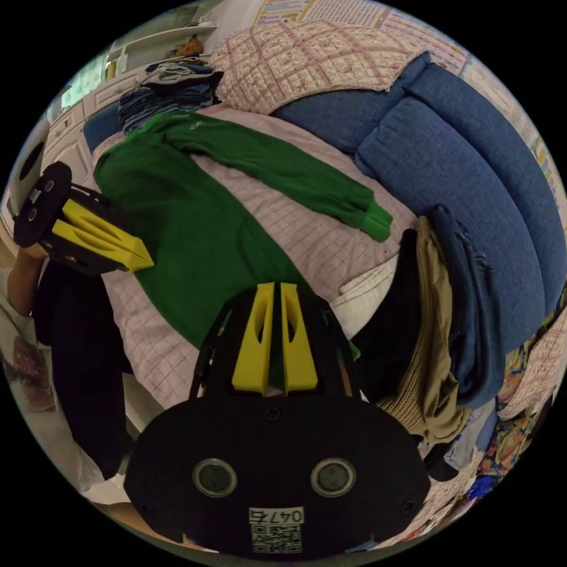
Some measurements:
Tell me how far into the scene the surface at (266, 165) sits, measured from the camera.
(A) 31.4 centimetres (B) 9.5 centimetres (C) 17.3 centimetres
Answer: (A) 31.4 centimetres
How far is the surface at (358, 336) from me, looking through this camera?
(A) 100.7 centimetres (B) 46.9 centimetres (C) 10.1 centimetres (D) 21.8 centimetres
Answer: (D) 21.8 centimetres
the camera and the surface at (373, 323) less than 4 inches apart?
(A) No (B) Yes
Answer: (A) No
